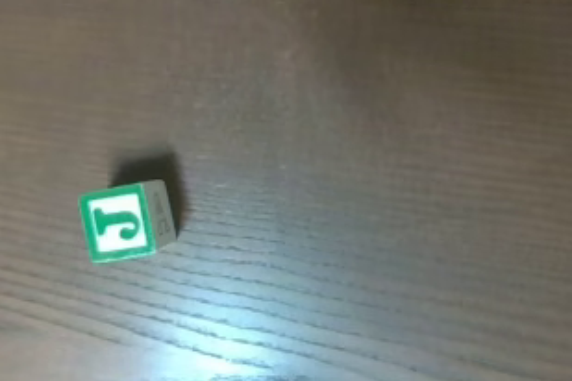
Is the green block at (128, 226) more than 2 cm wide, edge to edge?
Yes.
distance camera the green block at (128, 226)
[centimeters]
24.7 cm.
